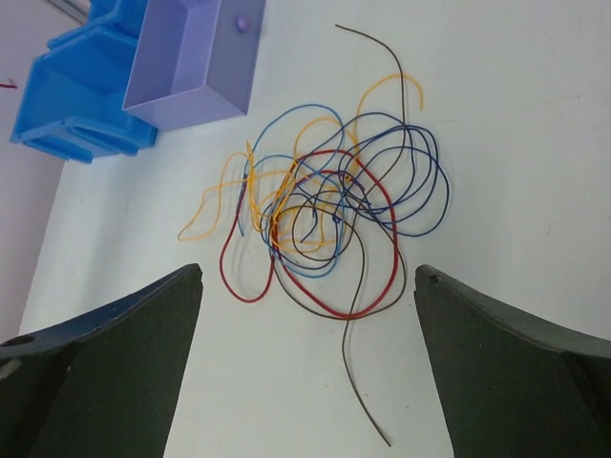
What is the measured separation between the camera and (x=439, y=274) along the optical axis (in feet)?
0.423

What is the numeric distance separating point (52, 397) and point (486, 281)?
0.295 m

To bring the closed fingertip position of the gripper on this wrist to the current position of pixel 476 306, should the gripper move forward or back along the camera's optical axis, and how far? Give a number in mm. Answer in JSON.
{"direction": "back", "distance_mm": 51}

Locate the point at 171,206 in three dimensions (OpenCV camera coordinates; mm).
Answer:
(-192, -35, 518)

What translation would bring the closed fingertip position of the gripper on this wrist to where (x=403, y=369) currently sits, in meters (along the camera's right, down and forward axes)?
(0.080, 0.099, 0.162)

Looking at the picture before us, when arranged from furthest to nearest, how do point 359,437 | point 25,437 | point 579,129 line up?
point 359,437 > point 579,129 > point 25,437

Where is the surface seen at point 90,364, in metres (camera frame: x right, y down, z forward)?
(-0.045, 0.027, 0.075)

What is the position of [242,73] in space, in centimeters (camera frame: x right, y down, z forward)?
(-8.6, -20.1, 47.3)

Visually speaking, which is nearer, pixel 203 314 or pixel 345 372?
pixel 345 372

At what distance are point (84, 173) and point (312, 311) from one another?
1.783 feet

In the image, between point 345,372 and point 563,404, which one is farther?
point 345,372

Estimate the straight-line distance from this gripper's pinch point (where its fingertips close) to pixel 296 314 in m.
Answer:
0.237

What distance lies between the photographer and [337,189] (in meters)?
0.383

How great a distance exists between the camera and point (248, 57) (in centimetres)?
48.4

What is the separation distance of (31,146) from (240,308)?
0.458m

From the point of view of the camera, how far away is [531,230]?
286mm

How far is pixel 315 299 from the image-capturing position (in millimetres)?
367

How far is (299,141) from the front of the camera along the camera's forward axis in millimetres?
426

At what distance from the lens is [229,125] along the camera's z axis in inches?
19.49

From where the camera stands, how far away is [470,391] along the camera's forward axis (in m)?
0.099

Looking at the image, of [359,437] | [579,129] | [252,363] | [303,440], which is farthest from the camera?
[252,363]

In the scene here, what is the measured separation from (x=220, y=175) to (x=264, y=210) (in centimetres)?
10.5

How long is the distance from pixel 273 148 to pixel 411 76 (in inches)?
6.77

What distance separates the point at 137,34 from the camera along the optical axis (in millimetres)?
539

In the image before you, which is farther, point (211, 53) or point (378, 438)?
point (211, 53)

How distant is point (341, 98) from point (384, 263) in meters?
0.191

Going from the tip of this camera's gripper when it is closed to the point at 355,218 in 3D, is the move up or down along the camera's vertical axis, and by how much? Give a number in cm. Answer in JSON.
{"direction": "up", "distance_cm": 2.9}
